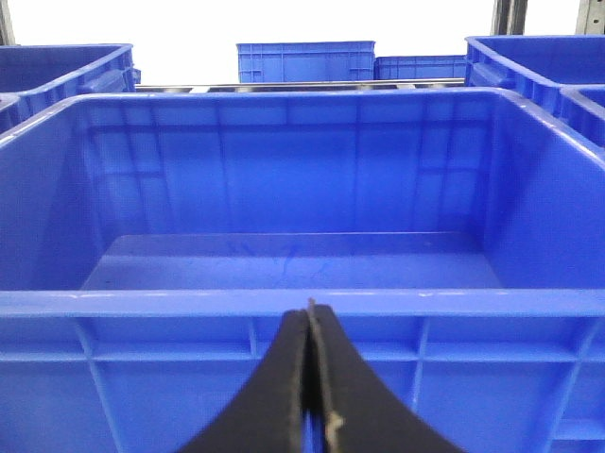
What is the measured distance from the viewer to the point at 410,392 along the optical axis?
0.207 metres

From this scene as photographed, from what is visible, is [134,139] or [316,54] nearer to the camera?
[134,139]

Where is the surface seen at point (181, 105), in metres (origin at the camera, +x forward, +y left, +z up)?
(0.456, 0.116, 0.108)

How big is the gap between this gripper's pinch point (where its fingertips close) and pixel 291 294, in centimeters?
7.0

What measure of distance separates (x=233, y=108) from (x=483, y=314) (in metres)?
0.341

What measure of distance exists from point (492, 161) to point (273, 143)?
0.712 feet

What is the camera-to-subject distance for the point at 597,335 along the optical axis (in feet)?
0.633

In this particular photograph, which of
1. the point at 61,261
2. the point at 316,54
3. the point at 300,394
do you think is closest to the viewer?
the point at 300,394

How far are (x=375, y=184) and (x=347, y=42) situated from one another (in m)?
1.065

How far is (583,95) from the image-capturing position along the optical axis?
447 mm

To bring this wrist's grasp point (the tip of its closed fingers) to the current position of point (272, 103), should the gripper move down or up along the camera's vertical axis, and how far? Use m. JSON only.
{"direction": "up", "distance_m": 0.141}

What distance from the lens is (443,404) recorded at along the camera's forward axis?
0.213 metres

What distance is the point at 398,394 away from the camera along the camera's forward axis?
0.685ft

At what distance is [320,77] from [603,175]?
125.4cm

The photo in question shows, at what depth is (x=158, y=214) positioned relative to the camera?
1.689 ft

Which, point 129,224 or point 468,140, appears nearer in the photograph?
point 468,140

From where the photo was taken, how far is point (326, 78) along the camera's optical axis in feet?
4.828

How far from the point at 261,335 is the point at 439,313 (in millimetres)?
71

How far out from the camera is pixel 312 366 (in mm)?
92

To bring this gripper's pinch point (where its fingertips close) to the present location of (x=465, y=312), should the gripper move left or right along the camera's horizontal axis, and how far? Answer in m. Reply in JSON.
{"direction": "right", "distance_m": 0.060}

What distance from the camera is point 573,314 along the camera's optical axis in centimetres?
17.7

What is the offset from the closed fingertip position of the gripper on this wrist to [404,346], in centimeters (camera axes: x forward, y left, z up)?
(7.7, -4.0, -2.2)

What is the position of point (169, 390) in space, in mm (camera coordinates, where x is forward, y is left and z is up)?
(212, 59, -79)

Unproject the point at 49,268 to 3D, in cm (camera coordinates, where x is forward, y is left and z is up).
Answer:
(39.7, 21.2, -4.5)

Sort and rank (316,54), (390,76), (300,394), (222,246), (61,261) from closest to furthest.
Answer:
(300,394)
(61,261)
(222,246)
(316,54)
(390,76)

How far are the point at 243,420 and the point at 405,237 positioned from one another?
461 millimetres
